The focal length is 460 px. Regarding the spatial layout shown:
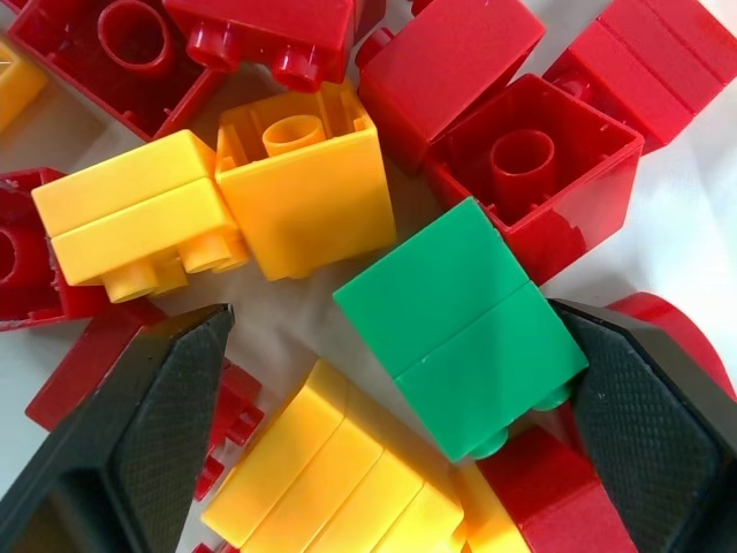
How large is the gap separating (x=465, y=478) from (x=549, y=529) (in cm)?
2.1

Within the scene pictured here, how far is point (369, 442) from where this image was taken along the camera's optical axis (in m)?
0.091

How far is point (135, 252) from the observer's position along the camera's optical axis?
8.3 cm

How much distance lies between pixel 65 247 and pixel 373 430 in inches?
2.75

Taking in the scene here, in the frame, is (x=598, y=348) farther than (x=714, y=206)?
No

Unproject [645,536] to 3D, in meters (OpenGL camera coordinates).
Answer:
(0.044, -0.040, -0.069)

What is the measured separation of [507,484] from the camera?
0.324 feet

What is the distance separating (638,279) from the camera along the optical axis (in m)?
0.109

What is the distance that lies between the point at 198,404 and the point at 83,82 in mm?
70

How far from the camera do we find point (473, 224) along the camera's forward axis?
3.26 inches

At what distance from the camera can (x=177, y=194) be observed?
0.272 feet

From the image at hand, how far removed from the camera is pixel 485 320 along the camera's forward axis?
0.083m

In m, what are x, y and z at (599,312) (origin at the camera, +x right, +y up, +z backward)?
(0.043, -0.007, -0.082)

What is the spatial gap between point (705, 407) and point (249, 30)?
90mm

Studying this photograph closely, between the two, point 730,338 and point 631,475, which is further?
point 730,338

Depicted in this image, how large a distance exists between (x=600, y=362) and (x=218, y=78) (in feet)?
0.308

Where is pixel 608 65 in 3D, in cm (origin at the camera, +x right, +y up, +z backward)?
(5.1, 4.3, -9.2)

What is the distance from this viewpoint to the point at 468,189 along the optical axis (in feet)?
0.322

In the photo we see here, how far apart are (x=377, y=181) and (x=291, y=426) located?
2.04 inches

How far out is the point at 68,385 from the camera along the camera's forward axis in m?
0.095
